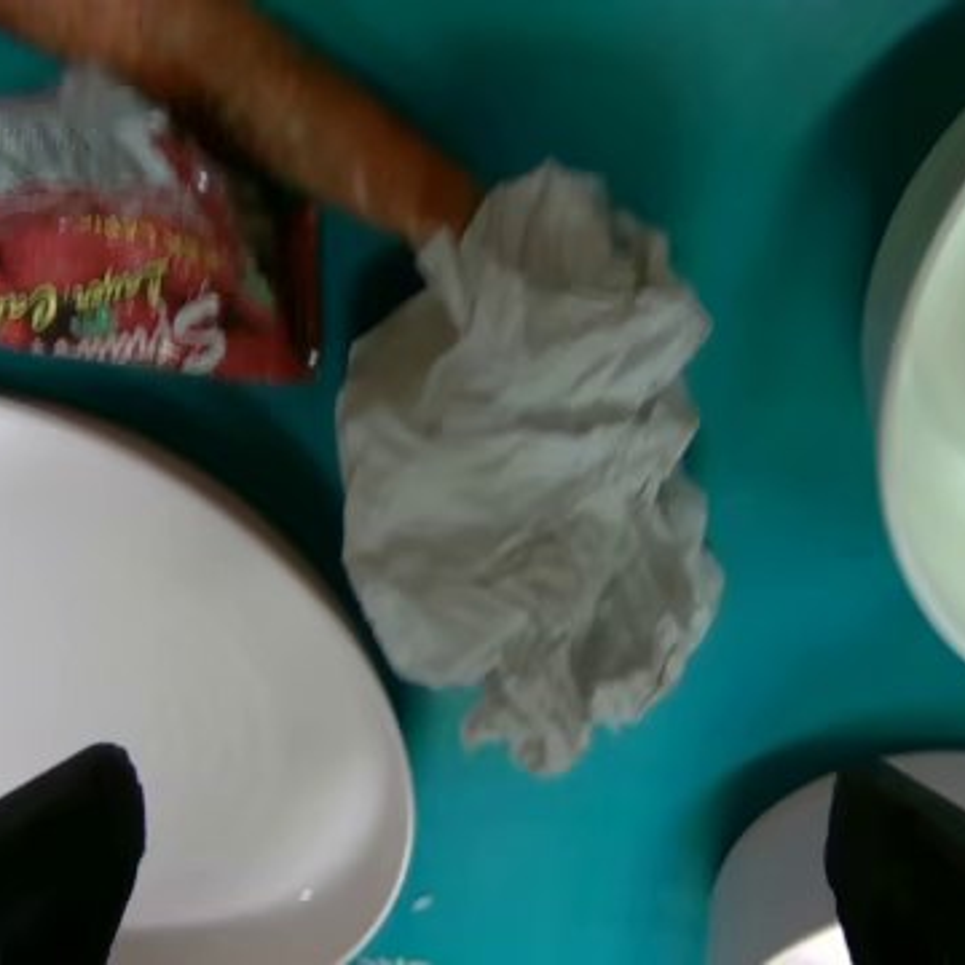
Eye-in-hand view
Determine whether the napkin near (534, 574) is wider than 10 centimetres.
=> no
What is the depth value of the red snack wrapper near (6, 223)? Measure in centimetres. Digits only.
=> 13.7
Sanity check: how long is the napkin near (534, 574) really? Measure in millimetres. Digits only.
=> 99
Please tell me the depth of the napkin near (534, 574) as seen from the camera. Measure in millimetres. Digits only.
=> 149
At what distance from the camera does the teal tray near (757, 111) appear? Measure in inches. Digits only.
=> 5.7
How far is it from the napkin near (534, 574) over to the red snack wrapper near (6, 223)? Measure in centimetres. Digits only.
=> 10.2
